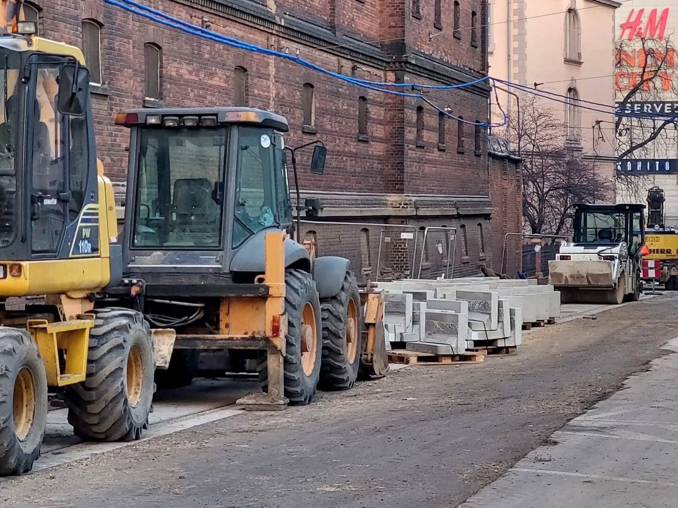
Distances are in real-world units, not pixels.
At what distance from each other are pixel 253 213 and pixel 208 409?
2.17m

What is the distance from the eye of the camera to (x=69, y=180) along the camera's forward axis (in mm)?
9899

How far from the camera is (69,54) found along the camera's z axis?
966 cm

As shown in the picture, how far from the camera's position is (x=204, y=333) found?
13.2m

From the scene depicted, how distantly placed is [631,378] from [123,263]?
6.90 metres

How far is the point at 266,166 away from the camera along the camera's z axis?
1372cm

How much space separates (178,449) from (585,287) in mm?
25930

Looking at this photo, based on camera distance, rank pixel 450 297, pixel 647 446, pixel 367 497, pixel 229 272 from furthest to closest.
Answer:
pixel 450 297, pixel 229 272, pixel 647 446, pixel 367 497

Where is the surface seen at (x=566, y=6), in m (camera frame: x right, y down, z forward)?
(10.71, -11.64, 59.26)

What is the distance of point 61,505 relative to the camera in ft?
26.2

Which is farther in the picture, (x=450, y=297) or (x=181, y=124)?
(x=450, y=297)

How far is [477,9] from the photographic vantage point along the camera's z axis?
39.5 meters

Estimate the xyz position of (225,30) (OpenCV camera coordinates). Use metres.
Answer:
(-2.08, -4.10, 23.27)

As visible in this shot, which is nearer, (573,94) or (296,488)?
(296,488)

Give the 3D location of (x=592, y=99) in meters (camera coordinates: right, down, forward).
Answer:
(12.52, -7.63, 62.26)

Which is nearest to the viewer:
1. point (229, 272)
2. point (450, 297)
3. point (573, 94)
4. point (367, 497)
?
point (367, 497)

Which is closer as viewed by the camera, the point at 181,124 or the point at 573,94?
the point at 181,124

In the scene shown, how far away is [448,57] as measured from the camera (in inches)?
1420

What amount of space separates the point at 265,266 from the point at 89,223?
9.40ft

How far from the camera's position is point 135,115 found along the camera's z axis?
530 inches

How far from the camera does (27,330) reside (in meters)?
9.37

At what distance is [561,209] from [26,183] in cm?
4438

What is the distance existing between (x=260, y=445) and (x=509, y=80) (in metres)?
48.3
